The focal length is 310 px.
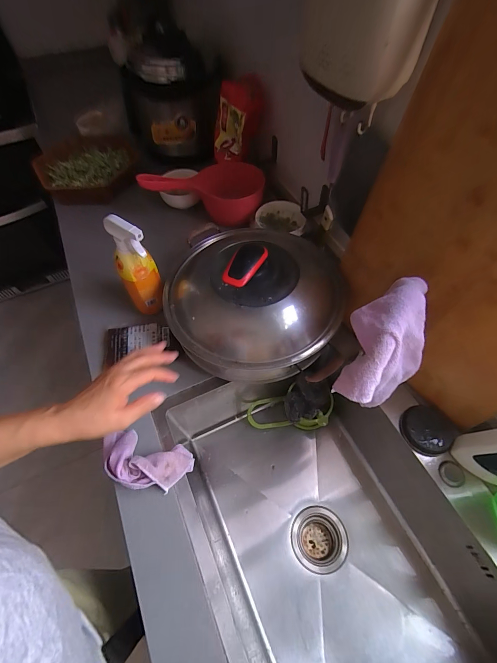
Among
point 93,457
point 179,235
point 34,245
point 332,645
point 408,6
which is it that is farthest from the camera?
point 34,245

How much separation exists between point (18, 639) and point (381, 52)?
0.606 meters

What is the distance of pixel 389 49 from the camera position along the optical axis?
357mm

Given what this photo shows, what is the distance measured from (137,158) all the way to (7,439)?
0.842m

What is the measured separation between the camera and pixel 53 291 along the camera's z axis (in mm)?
1790

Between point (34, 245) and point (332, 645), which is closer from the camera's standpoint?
point (332, 645)

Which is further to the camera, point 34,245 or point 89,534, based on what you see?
point 34,245

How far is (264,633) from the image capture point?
534 millimetres

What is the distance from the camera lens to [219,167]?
0.781m

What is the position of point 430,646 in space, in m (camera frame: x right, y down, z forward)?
(0.312, 0.539, 0.526)

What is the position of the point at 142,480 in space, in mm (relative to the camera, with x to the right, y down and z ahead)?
(-162, 227, 468)

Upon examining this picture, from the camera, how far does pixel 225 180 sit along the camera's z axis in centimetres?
73.8

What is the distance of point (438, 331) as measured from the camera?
0.492 m

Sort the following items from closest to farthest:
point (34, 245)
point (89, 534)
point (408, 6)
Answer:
point (408, 6), point (89, 534), point (34, 245)

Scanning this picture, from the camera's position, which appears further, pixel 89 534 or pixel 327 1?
pixel 89 534

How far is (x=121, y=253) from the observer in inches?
21.35

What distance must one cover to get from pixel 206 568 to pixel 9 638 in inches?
12.87

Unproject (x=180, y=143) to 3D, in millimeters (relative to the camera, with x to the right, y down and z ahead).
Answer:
(-193, -529, 865)

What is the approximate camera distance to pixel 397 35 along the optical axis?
0.346m

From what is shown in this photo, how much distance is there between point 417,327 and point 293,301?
0.198 metres

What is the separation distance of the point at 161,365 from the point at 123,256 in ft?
0.782

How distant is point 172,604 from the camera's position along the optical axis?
422mm

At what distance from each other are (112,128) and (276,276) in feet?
2.595
